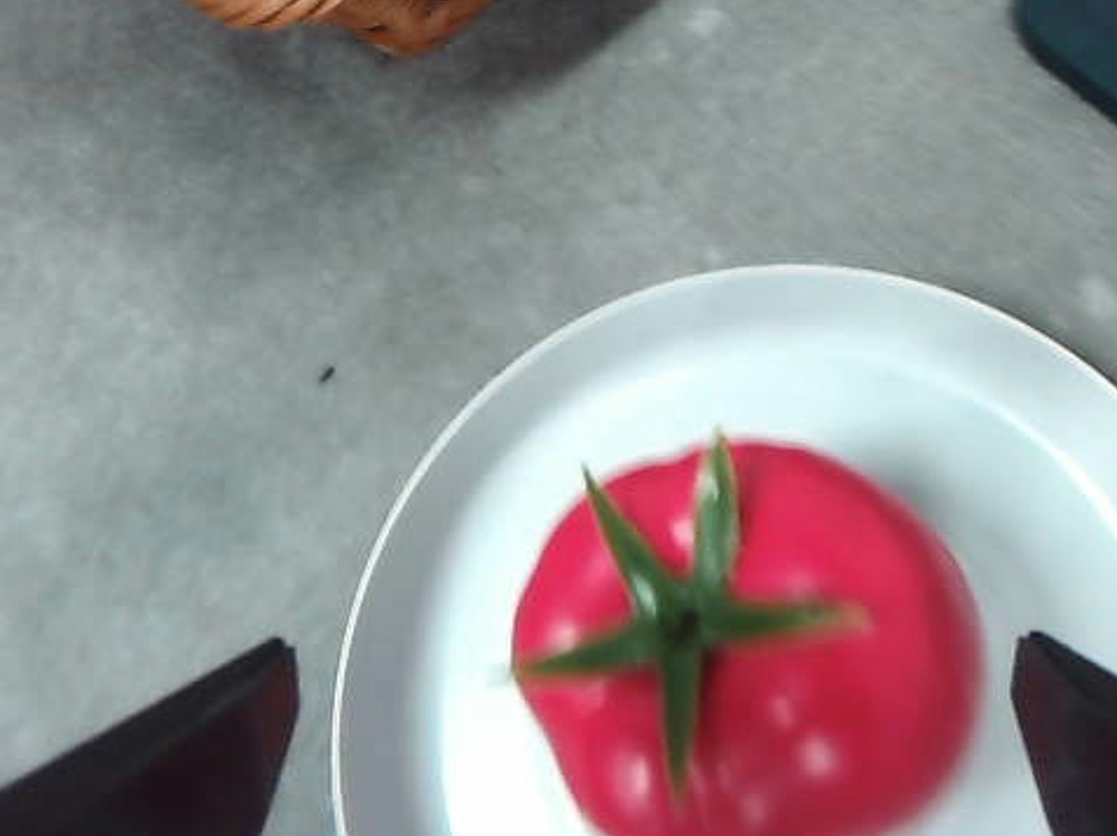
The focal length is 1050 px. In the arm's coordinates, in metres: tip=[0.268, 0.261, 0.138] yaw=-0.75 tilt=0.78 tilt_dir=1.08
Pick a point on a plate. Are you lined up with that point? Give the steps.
Plate: at (1083, 525)
Going straight down, the gripper lands at: (731, 712)
Offset right in the image ≈ 0.064 m
Offset up in the image ≈ 0.043 m
Image right, in the arm's axes = (cos(yaw), sin(yaw)) = (cos(-0.75), sin(-0.75)) = (0.732, -0.682)
Image up, in the arm's axes = (-sin(yaw), cos(yaw)) = (0.682, 0.732)
Move = offset right · image right + offset up · image up = 0.064 · (0.732, -0.682) + 0.043 · (0.682, 0.732) = (0.076, -0.012) m
Goal = tip + move = (0.268, 0.261) + (0.076, -0.012) = (0.344, 0.249) m
Length of the move = √(0.076² + (-0.012)²) = 0.077 m
Lined up (within 0.02 m)? 0.077 ≥ 0.02, so no
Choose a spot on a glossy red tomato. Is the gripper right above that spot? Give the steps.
Glossy red tomato: at (832, 724)
Going straight down, the gripper lands at: (731, 712)
Offset right in the image ≈ 0.015 m
Offset up in the image ≈ -0.002 m
Image right, in the arm's axes = (cos(yaw), sin(yaw)) = (cos(-0.75), sin(-0.75)) = (0.732, -0.682)
Image up, in the arm's axes = (-sin(yaw), cos(yaw)) = (0.682, 0.732)
Move = offset right · image right + offset up · image up = 0.015 · (0.732, -0.682) + (-0.002) · (0.682, 0.732) = (0.010, -0.012) m
Goal = tip + move = (0.268, 0.261) + (0.010, -0.012) = (0.278, 0.249) m
Length of the move = √(0.010² + (-0.012)²) = 0.016 m
Lined up (within 0.02 m)? 0.016 < 0.02, so yes
